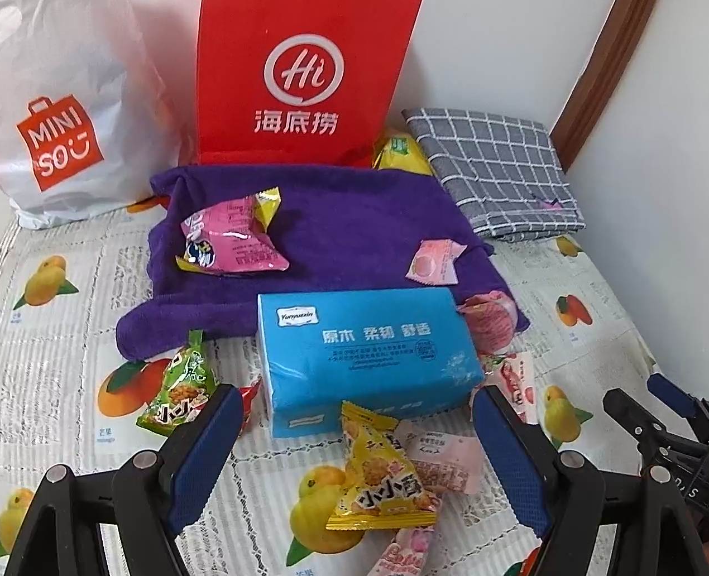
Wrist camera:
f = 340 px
Which of these is closer to the viewer: the crumpled purple towel located at column 335, row 234 or the folded grey checked cloth located at column 497, row 173? Answer in JSON.

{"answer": "crumpled purple towel"}

So how far away from us is the yellow foil snack packet located at column 377, row 474 in this picture in cm? Answer in JSON.

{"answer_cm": 17.6}

Tell me the distance from the viewpoint to pixel column 212, row 286. [cm] Answer in JSON.

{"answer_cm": 28.5}

Camera-to-pale pink sachet located at column 438, row 461 range in cm? Answer in JSON.

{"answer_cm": 20.8}

Which is closest to the camera between the green packet located at column 179, row 390 and the long pink stick pack located at column 392, row 575? Answer in JSON.

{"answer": "long pink stick pack"}

Could you tell me how far apart the long pink stick pack located at column 392, row 575 and the crumpled purple towel located at column 335, row 234 really are in cm? Answer in JSON.

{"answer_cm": 32.0}

